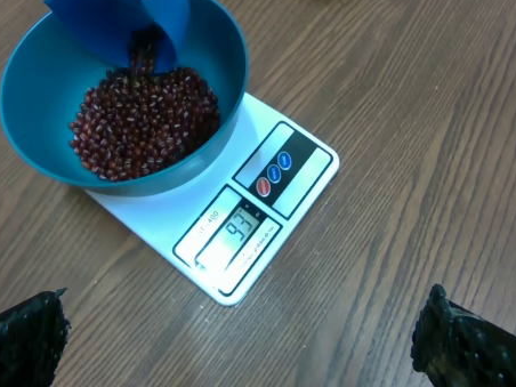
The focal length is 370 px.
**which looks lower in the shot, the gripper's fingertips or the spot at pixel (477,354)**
The spot at pixel (477,354).

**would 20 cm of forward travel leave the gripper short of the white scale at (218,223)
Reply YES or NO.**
NO.

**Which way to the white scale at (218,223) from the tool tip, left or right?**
left

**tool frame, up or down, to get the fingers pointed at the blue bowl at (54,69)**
up

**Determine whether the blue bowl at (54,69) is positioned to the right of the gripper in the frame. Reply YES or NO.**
NO.

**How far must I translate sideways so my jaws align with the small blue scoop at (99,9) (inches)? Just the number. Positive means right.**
-4.1

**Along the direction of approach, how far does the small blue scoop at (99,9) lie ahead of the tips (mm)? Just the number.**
217

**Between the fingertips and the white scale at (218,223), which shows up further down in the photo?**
The fingertips.

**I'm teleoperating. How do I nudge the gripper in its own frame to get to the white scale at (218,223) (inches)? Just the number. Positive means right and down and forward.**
-0.8, 3.2, 6.8

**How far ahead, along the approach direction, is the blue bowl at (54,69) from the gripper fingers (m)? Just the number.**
0.223

